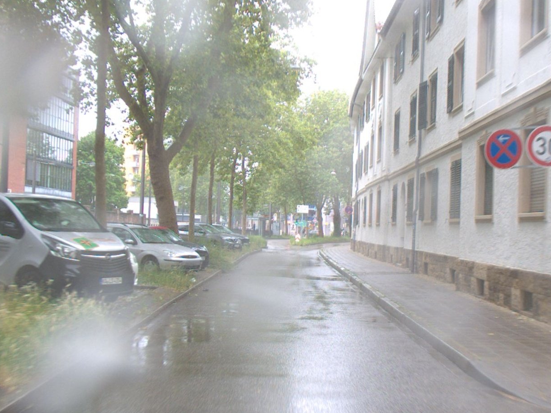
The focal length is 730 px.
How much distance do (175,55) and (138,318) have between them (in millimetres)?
14828

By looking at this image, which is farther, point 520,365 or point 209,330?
point 209,330

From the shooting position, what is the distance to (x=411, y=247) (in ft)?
88.6

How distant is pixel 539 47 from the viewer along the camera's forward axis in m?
12.7

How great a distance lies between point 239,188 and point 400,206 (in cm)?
3538

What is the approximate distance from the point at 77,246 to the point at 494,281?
8228mm

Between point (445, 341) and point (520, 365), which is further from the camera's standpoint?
point (445, 341)

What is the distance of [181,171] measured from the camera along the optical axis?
43289mm

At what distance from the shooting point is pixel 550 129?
34.7ft

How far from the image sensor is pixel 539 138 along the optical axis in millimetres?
10604

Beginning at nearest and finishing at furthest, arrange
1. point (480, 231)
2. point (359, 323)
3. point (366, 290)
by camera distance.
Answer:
1. point (359, 323)
2. point (480, 231)
3. point (366, 290)

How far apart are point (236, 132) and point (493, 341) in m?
39.6

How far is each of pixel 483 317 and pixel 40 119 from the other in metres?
26.0

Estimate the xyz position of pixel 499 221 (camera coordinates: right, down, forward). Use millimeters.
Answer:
(4617, 298, 14888)

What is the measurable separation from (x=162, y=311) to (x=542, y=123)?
7.45 meters

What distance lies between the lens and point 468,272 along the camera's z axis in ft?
55.7

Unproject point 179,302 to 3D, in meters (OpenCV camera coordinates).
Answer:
(-1.80, 1.73, 13.77)

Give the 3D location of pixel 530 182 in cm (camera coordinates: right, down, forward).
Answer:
(472, -42, 1332)

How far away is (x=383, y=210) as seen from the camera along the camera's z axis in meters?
34.0

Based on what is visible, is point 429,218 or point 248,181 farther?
point 248,181

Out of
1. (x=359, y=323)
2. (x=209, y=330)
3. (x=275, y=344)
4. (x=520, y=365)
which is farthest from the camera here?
(x=359, y=323)

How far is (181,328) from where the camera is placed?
415 inches

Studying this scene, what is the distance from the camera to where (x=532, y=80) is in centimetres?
1289
